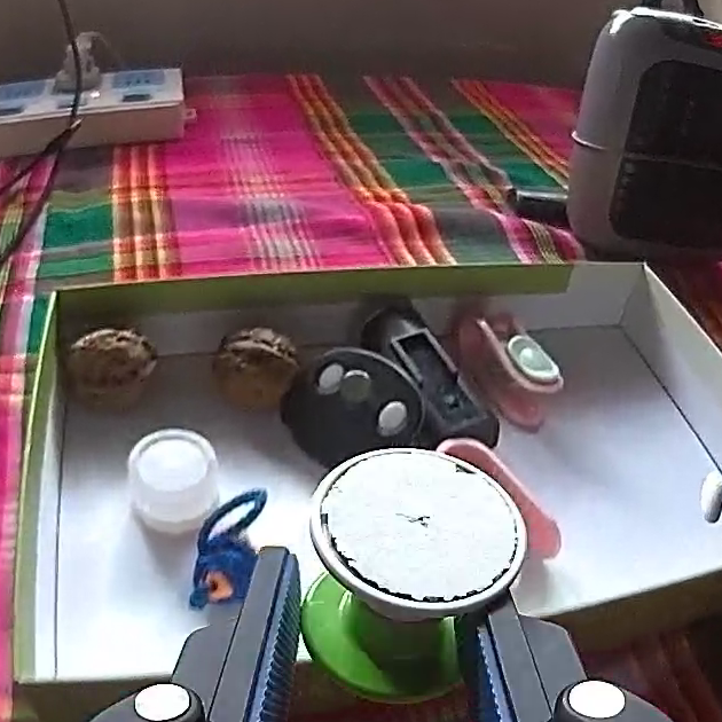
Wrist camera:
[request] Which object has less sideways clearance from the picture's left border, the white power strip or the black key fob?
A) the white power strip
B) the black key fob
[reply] A
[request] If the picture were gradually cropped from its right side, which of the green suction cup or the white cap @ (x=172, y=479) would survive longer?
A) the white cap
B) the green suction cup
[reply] A
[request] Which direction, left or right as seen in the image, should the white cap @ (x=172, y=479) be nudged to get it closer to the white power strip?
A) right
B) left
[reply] B
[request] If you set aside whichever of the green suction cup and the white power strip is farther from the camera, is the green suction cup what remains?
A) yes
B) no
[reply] A
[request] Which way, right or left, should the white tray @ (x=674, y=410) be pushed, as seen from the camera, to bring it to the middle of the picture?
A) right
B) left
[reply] B
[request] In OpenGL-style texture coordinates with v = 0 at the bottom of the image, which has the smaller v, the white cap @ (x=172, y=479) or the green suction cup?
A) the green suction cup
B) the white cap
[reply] A
